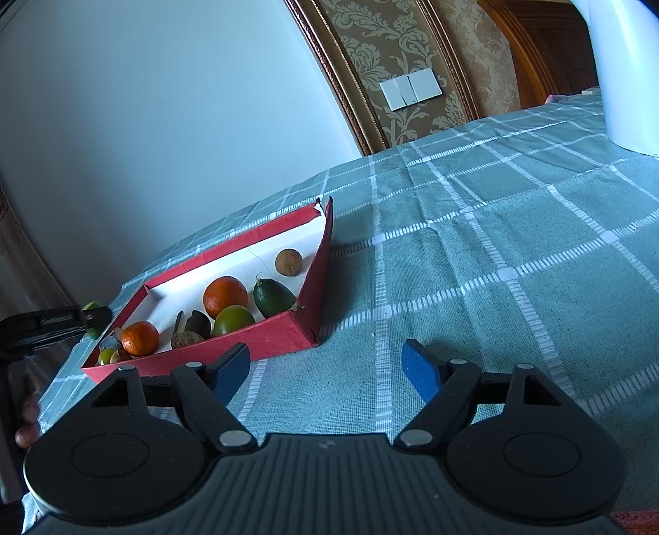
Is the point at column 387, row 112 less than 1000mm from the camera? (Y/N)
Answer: Y
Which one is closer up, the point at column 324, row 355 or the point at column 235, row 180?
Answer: The point at column 324, row 355
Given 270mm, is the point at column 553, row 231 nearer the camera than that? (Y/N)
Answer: Y
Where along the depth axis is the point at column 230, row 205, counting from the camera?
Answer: 905mm
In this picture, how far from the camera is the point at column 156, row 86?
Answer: 704mm
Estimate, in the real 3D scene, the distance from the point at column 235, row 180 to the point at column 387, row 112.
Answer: 489mm
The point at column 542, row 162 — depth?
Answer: 276mm
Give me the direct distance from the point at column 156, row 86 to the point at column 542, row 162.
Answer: 989mm
